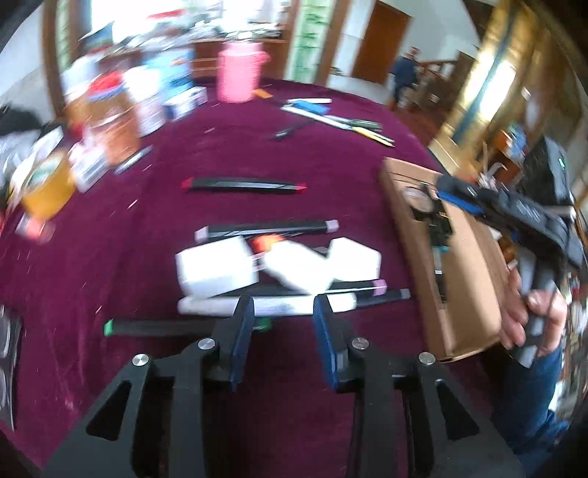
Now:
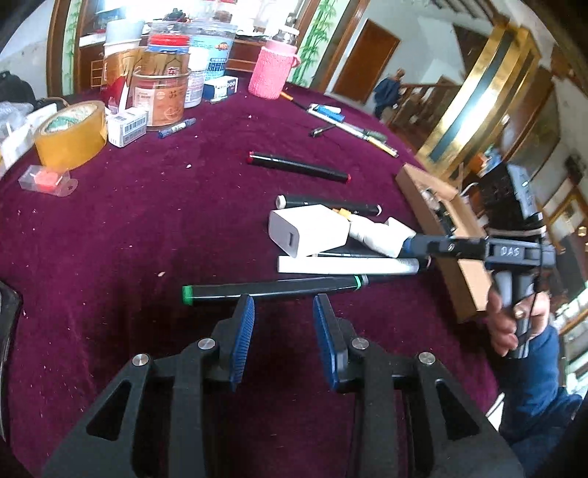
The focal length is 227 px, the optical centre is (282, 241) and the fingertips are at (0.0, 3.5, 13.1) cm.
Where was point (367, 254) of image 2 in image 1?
[281, 292]
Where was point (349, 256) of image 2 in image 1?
[257, 296]
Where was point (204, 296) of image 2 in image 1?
[120, 331]
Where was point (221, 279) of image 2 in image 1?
[141, 316]
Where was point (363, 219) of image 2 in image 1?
[293, 246]
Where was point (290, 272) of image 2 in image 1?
[191, 314]
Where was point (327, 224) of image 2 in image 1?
[227, 263]
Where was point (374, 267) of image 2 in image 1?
[289, 306]
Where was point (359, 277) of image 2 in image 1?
[267, 319]
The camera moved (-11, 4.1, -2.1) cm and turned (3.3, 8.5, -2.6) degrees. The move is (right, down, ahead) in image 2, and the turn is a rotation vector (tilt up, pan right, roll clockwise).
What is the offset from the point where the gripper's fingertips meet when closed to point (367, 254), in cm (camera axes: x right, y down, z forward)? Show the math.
Same point in image 1: (281, 292)
Lens distortion: small
Corrected for the turn = (281, 292) rotated by (-3.3, -8.5, 2.6) degrees = (244, 306)
Shift in x = 244 - 367 = -123 px
Pixels from centre = 244 - 282 = -38 px
Depth = (focal length * move right - pixels from centre * move ahead) / shift = (227 * (-11) - (-38) * (-2.1)) / (-123) = (-2497 - 79.8) / (-123) = -2576.8 / (-123) = 20.9 cm
Right of the camera: about 8.3 cm
Down from the camera: about 1.2 cm
Offset = (right, down, depth) - fingertips = (8.3, 1.2, 20.9) - (0.0, 3.5, 13.1) = (8.3, -2.3, 7.8) cm
Would the fingertips close on that exact spot? no
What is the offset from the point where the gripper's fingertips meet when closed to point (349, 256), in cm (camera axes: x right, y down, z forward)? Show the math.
Same point in image 1: (257, 296)
Lens distortion: small
Corrected for the turn = (257, 296) rotated by (-3.3, -8.5, 2.6) degrees = (218, 310)
Shift in x = 218 - 349 = -131 px
Pixels from centre = 218 - 282 = -64 px
Depth = (focal length * move right - pixels from centre * move ahead) / shift = (227 * (-11) - (-64) * (-2.1)) / (-131) = (-2497 - 134.4) / (-131) = -2631.4 / (-131) = 20.1 cm
Right of the camera: about 6.1 cm
Down from the camera: about 1.3 cm
Offset = (right, down, depth) - fingertips = (6.1, 1.3, 20.1) - (0.0, 3.5, 13.1) = (6.1, -2.2, 7.0) cm
Would the fingertips close on that exact spot? no
